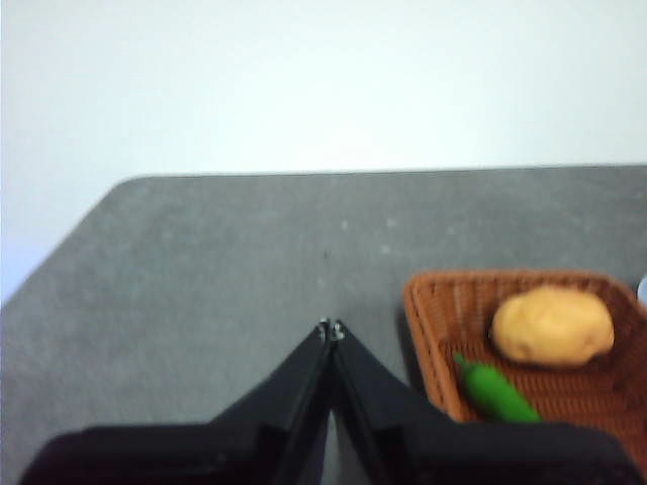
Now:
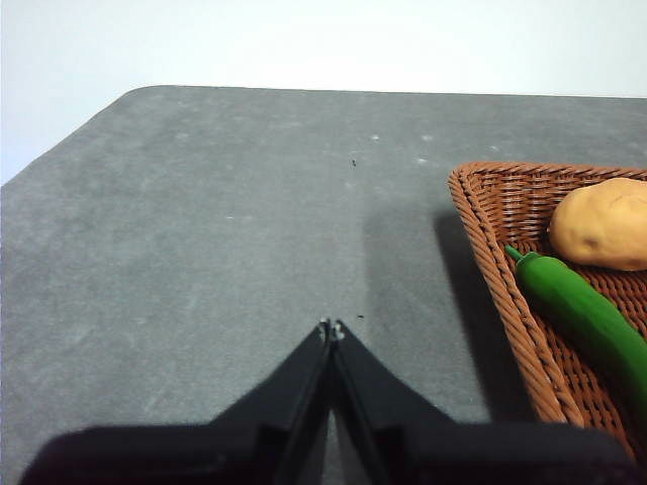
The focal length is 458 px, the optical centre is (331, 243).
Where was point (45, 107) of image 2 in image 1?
[37, 201]
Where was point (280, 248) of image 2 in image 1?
[259, 356]
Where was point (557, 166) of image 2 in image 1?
[495, 275]
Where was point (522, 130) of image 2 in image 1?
[476, 210]
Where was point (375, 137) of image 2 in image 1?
[344, 225]
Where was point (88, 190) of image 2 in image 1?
[83, 303]
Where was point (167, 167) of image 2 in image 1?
[155, 271]
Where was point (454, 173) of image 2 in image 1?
[406, 285]
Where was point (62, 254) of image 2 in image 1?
[63, 376]
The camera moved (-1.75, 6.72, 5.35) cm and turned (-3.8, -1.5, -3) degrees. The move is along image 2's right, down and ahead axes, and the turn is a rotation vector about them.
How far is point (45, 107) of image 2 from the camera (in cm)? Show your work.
Same point in image 1: (37, 201)
Lens distortion: small
Without the rotation = (37, 201) rotated by (3.8, 1.5, 3) degrees = (54, 156)
Parallax in y = 156 − 107 = 49 px
Pixels from centre = 156 − 243 = -87 px
Depth = (focal length × move down − pixels from centre × move ahead) ÷ parallax = (458 × 6.72 − (-87) × 5.35) ÷ 49 = (3077.76 − (-465.45)) ÷ 49 = 3543.21 ÷ 49 = 72.3 cm
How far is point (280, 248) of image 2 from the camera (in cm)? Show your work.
Same point in image 1: (259, 356)
Lens distortion: small
Without the rotation = (259, 356) rotated by (3.8, 1.5, 3) degrees = (267, 320)
Parallax in y = 320 − 248 = 72 px
Pixels from centre = 320 − 243 = 77 px
Depth = (focal length × move down − pixels from centre × move ahead) ÷ parallax = (458 × 6.72 − 77 × 5.35) ÷ 72 = (3077.76 − 411.95) ÷ 72 = 2665.81 ÷ 72 = 37.0 cm
